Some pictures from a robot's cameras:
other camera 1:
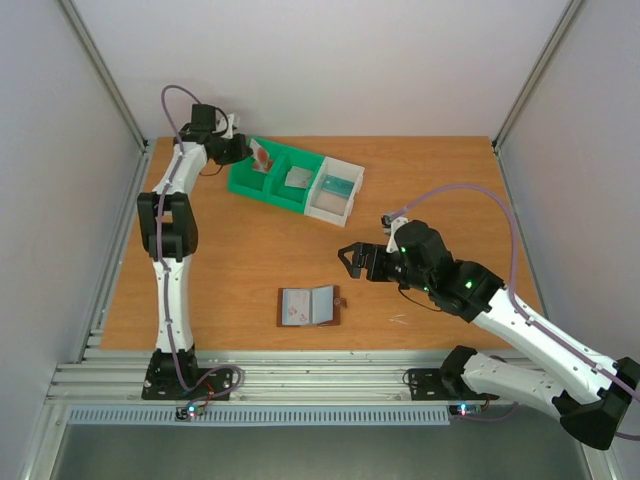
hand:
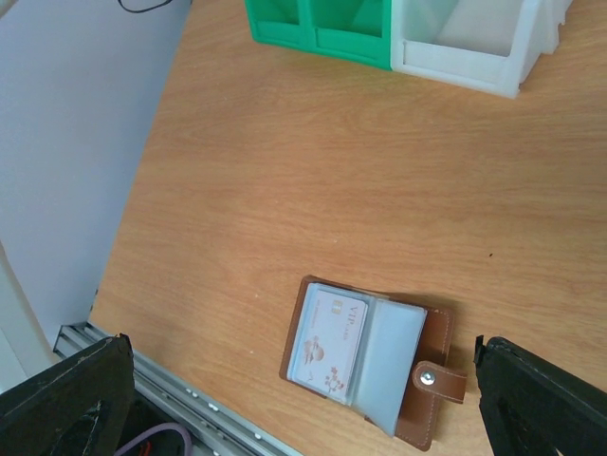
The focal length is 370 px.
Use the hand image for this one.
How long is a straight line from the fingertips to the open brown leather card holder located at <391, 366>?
0.218 m
